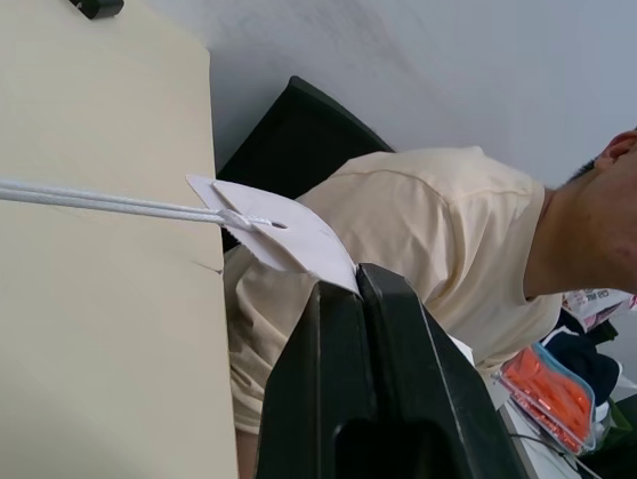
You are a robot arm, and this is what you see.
Prompt: Please report the distance between the lens and the spot at pixel (x=295, y=71).
Response: 738 mm.

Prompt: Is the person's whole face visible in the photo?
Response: No, only part of it.

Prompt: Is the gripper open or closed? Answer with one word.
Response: Closed

Prompt: Tell me the distance from the viewpoint to the cream shirt near (x=422, y=242).
Response: 421 mm.

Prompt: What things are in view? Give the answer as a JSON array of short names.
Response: ["black gripper", "white tag", "white string", "cream tabletop", "person in a cream shirt", "black chair back", "pale wall", "clear bag with orange contents"]

